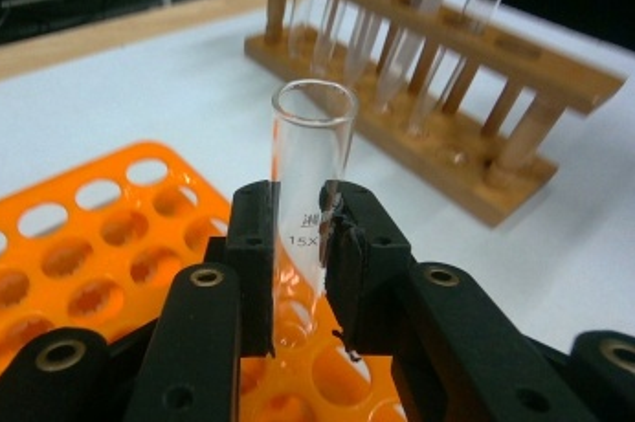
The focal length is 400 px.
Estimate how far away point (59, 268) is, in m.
0.142
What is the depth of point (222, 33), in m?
0.371
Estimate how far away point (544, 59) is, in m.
0.188
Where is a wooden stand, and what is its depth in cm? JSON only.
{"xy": [485, 169], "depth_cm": 23.8}
